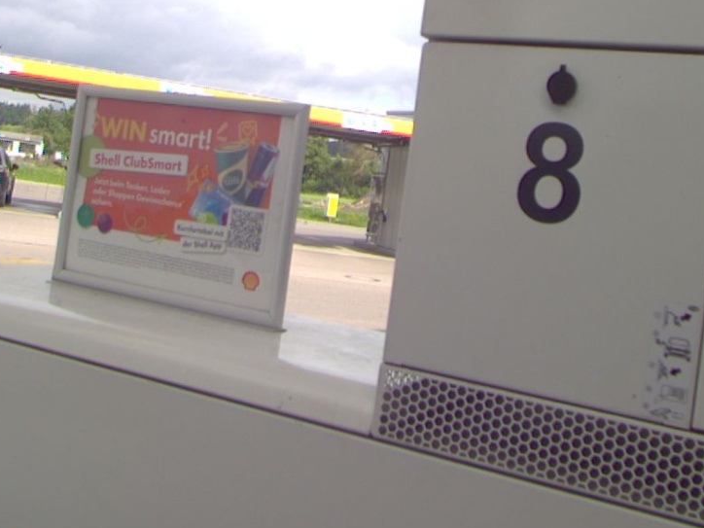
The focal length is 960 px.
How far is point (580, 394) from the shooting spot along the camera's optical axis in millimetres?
9670

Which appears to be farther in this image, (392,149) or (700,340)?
(392,149)

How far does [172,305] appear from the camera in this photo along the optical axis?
12.7 m

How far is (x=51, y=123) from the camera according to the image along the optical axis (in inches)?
53.2

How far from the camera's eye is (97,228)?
22762 millimetres

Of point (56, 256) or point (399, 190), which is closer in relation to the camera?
point (56, 256)

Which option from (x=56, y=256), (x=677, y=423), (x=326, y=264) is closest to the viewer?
(x=677, y=423)

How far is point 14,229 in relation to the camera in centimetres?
1977

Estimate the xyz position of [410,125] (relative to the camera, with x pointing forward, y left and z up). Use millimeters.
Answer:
(26019, -1600, 3629)

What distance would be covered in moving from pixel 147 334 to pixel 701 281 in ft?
73.9

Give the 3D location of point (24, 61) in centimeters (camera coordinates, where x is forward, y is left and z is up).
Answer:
(2311, 812, 483)

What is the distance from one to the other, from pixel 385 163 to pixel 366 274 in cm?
1126

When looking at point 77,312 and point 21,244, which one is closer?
point 77,312

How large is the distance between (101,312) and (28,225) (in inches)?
427

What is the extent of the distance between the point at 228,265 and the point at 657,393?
386 inches

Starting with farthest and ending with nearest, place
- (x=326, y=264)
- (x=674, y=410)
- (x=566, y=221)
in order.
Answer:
(x=566, y=221), (x=326, y=264), (x=674, y=410)

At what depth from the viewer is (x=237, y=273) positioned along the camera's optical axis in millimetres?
17655

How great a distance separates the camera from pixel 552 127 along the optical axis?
26.3 metres

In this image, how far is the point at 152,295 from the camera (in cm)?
1349

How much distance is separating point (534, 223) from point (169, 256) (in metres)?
11.7

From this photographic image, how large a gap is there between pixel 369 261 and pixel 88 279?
11584mm

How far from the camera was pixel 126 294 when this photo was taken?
1318cm

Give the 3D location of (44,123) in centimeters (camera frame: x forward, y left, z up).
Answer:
(138, 45, 20)
